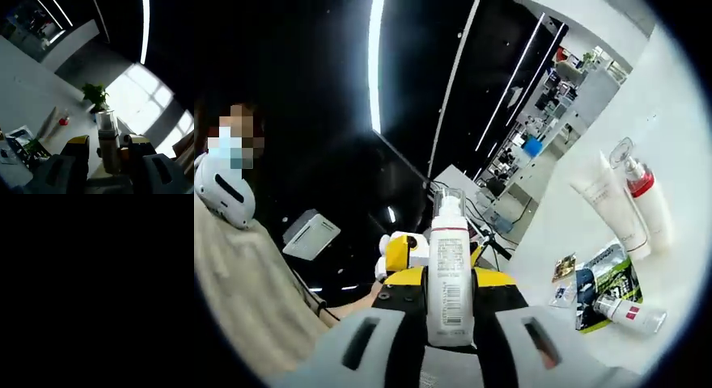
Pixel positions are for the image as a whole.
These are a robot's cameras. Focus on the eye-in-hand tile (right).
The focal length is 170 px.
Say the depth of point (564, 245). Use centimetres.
36.4 centimetres
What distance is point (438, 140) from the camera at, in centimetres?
386.5 centimetres
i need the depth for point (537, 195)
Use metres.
2.837 metres
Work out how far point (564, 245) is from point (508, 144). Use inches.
218.8 inches
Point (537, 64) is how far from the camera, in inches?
149.5 inches
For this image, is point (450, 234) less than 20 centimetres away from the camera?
Yes
